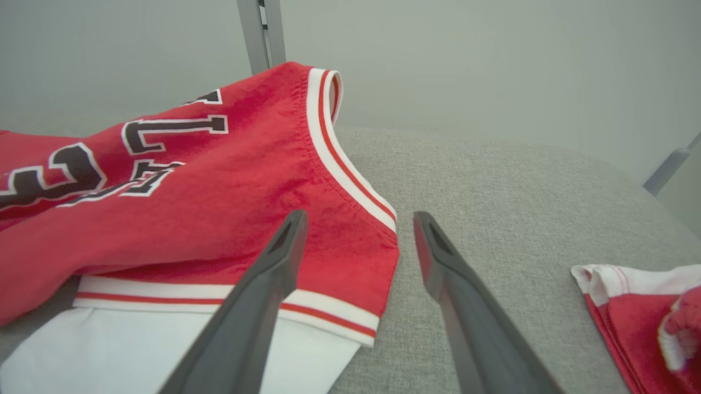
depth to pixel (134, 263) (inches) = 5.4
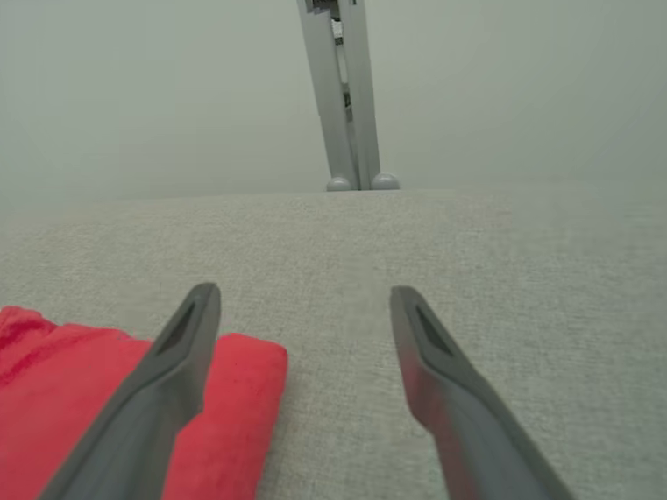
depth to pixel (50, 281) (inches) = 12.4
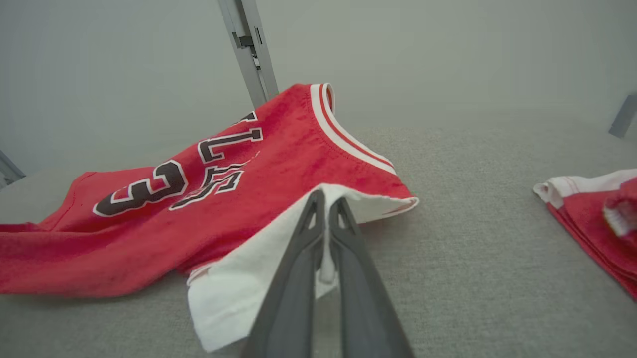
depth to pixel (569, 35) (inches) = 20.6
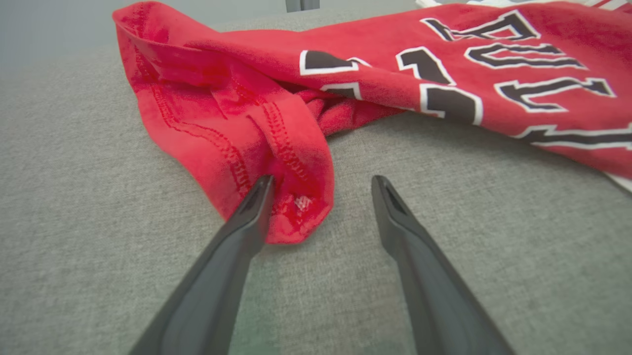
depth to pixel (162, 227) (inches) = 4.2
